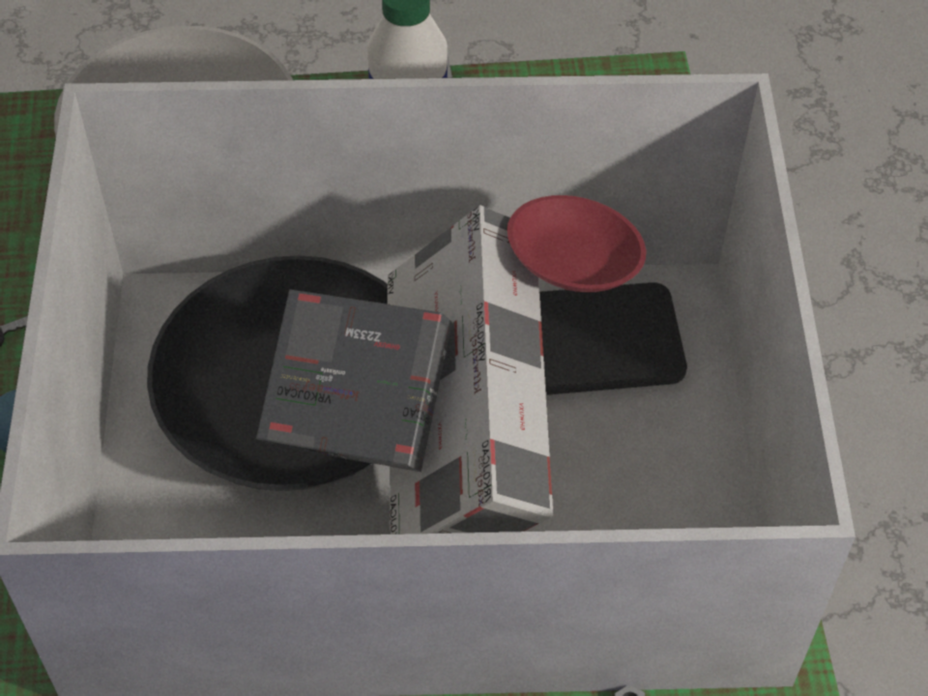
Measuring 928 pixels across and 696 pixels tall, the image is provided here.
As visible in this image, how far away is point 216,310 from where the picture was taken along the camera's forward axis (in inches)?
39.47

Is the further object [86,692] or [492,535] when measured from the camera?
[86,692]

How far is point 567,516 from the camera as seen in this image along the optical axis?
954 mm

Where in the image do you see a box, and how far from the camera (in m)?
(478,388), 0.856 m

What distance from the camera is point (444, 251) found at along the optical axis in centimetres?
92.1

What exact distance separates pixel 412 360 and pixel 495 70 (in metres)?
0.368

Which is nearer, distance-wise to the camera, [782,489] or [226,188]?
[782,489]

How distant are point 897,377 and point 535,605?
1451mm

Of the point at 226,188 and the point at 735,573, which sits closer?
the point at 735,573

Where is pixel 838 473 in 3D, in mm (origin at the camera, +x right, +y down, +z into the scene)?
(179, 60, 778)

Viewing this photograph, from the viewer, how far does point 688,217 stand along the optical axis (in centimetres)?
102.5

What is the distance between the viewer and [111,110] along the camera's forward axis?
93.2 centimetres

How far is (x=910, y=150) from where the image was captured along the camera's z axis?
2385 millimetres

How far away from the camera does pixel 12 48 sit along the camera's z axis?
2493mm

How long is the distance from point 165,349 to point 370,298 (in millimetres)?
128

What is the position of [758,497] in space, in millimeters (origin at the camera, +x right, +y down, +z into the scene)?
(172, 87, 949)

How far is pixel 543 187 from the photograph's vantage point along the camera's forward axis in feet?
3.270

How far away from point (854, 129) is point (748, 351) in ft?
5.021
